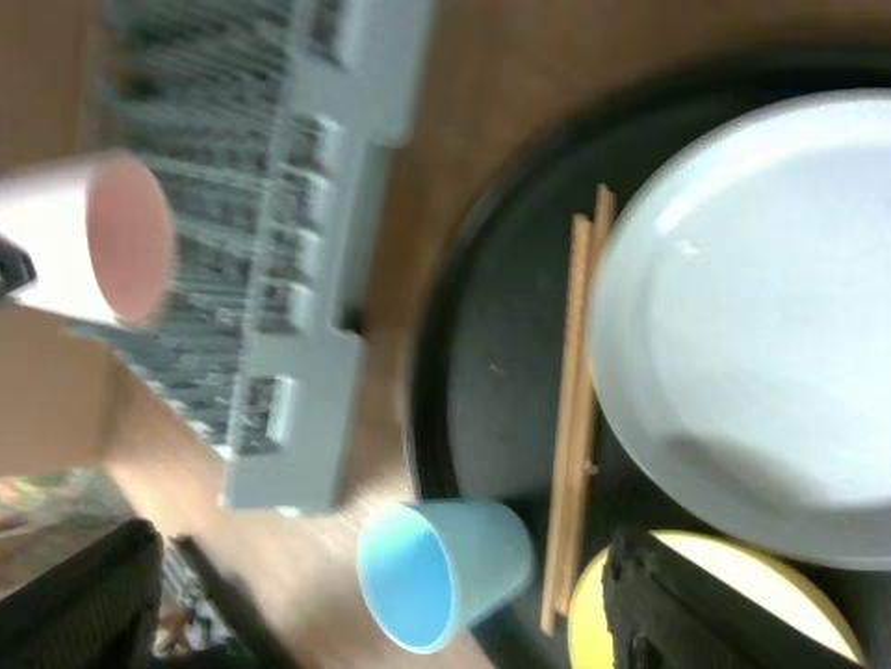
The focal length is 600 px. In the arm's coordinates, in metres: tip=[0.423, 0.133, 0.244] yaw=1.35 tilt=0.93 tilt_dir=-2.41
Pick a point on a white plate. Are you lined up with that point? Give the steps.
White plate: pixel (786, 303)
Going straight down, the gripper lands at: (797, 436)
Error right in the image ≈ -0.003 m
Error up in the image ≈ 0.059 m
Image right, in the arm's axes = (cos(yaw), sin(yaw)) = (cos(1.35), sin(1.35)) = (0.219, 0.976)
Image up, in the arm's axes = (-sin(yaw), cos(yaw)) = (-0.976, 0.219)
Move = error right × image right + error up × image up = -0.003 × (0.219, 0.976) + 0.059 × (-0.976, 0.219) = (-0.058, 0.010) m
New position = tip + move = (0.423, 0.133) + (-0.058, 0.010) = (0.365, 0.143) m
Length of the move = √((-0.058)² + 0.010²) = 0.059 m
Lined up (within 0.02 m)? 0.059 ≥ 0.02, so no
